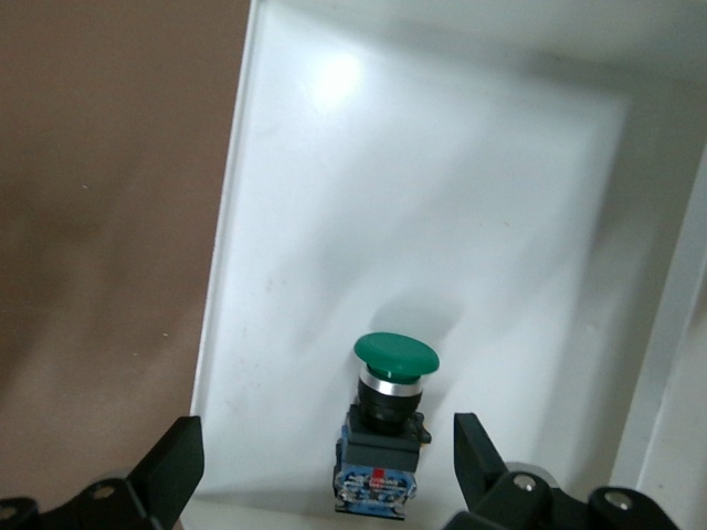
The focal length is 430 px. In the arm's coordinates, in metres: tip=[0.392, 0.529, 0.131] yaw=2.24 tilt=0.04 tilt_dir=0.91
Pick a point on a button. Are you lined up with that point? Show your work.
Button: pixel (386, 426)
Going straight down, the gripper lands at: (332, 371)
Gap right in the image ≈ 0.024 m
Gap up in the image ≈ -0.014 m
Image right, in the arm's axes = (cos(yaw), sin(yaw)) = (cos(2.24), sin(2.24)) = (-0.620, 0.784)
Image up, in the arm's axes = (-sin(yaw), cos(yaw)) = (-0.784, -0.620)
Move = gap right × image right + gap up × image up = 0.024 × (-0.620, 0.784) + (-0.014) × (-0.784, -0.620) = (-0.004, 0.027) m
Goal = tip + move = (0.392, 0.529) + (-0.004, 0.027) = (0.388, 0.556) m
Distance to move = √((-0.004)² + 0.027²) = 0.027 m
Lined up (within 0.02 m)? 0.027 ≥ 0.02, so no
